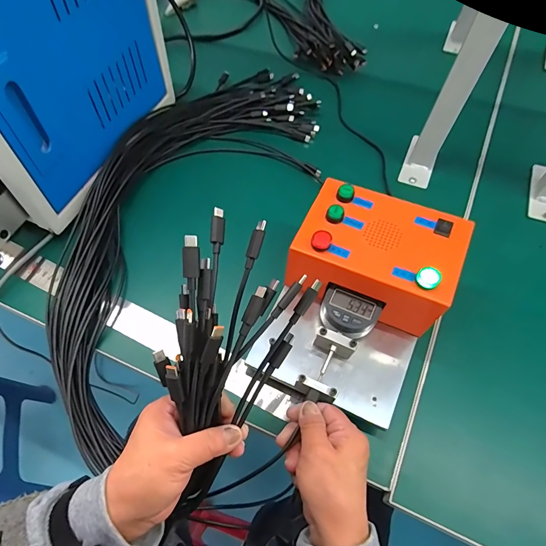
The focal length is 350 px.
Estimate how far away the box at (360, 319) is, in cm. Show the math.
Edges: (397, 197), (327, 402)
Real size ≈ 22.1 cm
Apparent size = √((397 - 327)² + (402 - 197)²) = 217 px
Depth = focal length × real size / apparent size = 350 × 22.1 / 217 = 35.6 cm
